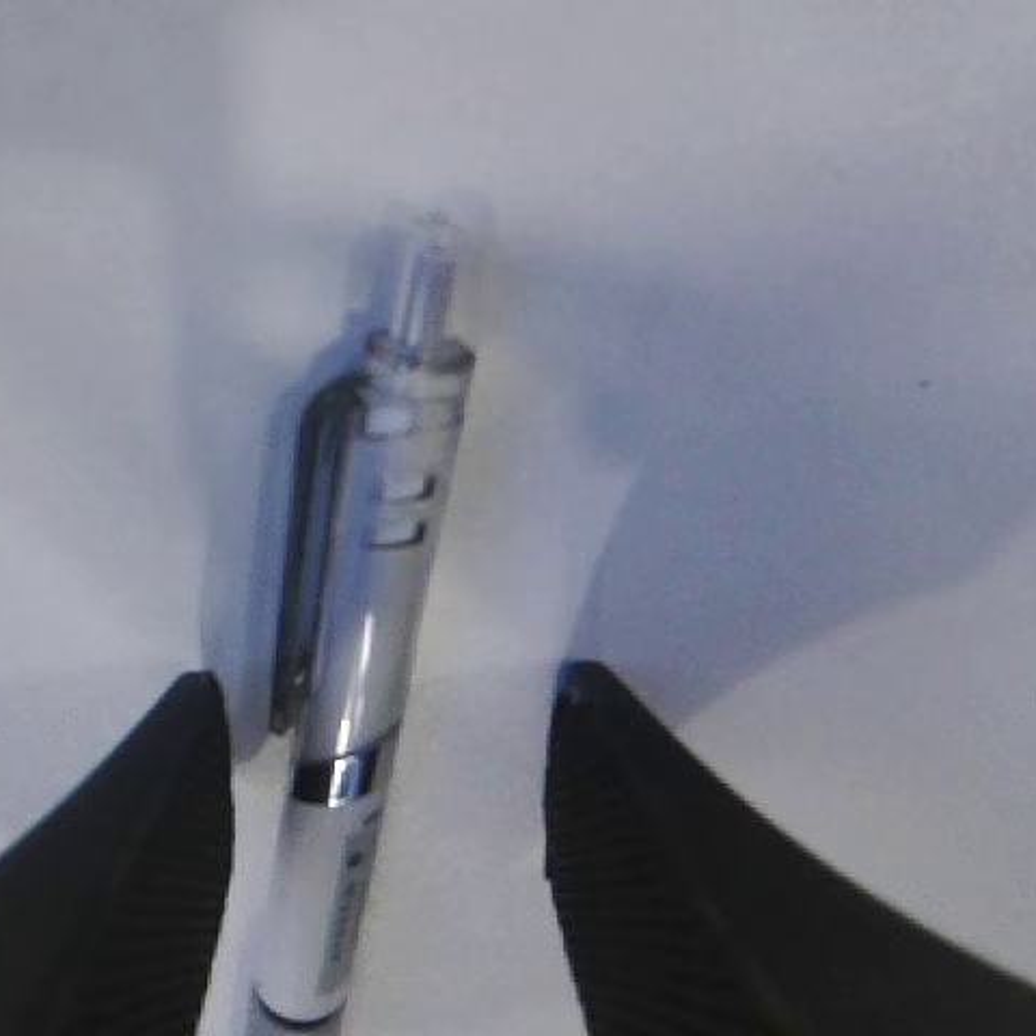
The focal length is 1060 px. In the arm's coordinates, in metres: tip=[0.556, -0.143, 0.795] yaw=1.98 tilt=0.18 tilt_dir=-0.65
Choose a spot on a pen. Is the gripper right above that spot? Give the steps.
Pen: at (380, 430)
Where the gripper would land: (382, 699)
Error right in the image ≈ 0.000 m
Error up in the image ≈ 0.037 m
Image right, in the arm's axes = (cos(yaw), sin(yaw)) = (cos(1.98), sin(1.98)) = (-0.398, 0.917)
Image up, in the arm's axes = (-sin(yaw), cos(yaw)) = (-0.917, -0.398)
Move = error right × image right + error up × image up = 0.000 × (-0.398, 0.917) + 0.037 × (-0.917, -0.398) = (-0.034, -0.015) m
Goal = tip + move = (0.556, -0.143) + (-0.034, -0.015) = (0.522, -0.158) m
Distance to move = √((-0.034)² + (-0.015)²) = 0.037 m
Lined up (within 0.02 m)? 0.037 ≥ 0.02, so no
